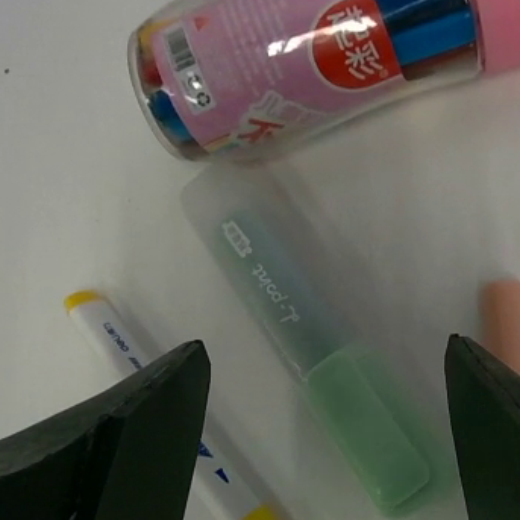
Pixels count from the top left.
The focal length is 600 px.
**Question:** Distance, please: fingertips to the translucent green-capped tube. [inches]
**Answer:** I estimate 0.7 inches.

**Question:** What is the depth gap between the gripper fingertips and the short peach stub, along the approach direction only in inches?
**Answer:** Estimated 0.4 inches.

